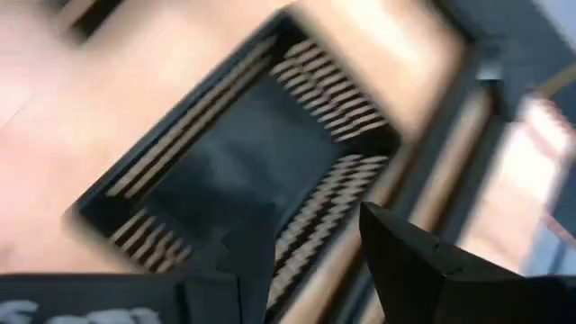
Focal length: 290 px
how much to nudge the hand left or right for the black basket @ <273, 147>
0.022 m left
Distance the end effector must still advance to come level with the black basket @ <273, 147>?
Roughly 0.098 m
